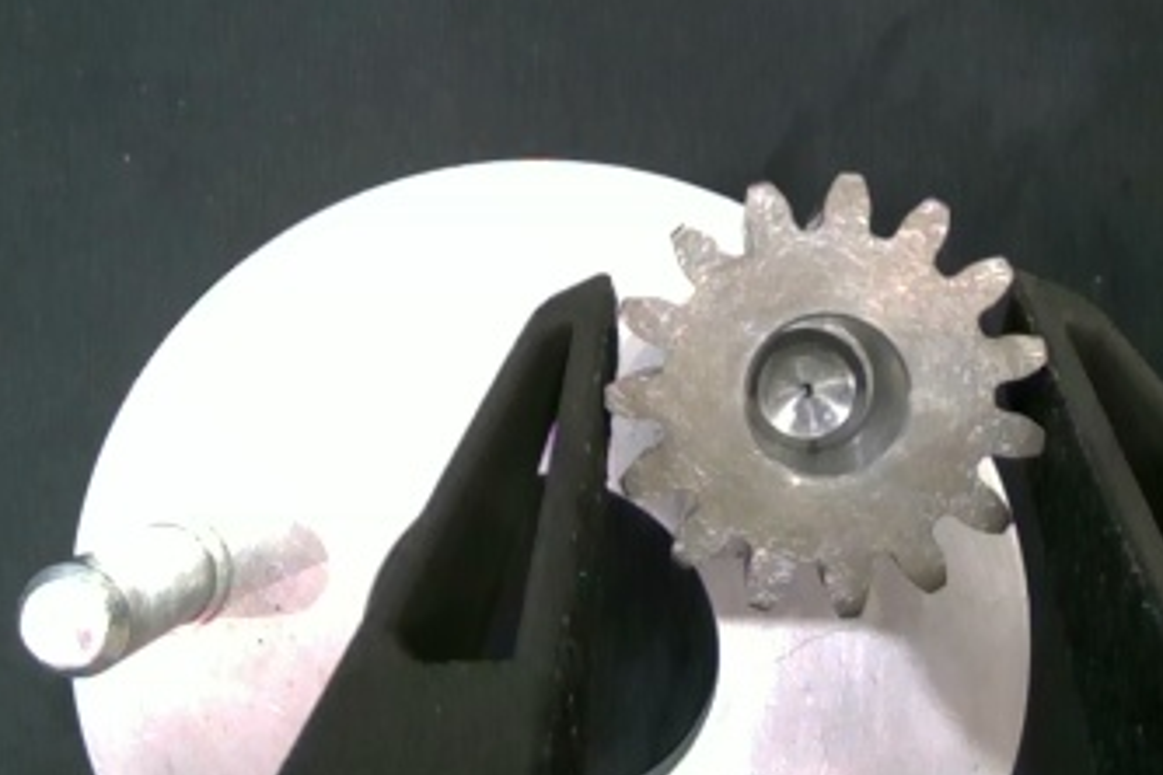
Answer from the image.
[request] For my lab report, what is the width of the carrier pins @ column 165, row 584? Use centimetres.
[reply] 1.3 cm
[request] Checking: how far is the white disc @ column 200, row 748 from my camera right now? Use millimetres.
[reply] 166 mm
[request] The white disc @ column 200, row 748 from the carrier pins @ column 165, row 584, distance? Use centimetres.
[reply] 3.5 cm
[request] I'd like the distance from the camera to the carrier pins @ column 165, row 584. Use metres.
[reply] 0.146 m
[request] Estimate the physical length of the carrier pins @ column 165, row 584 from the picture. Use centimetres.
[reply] 2.9 cm
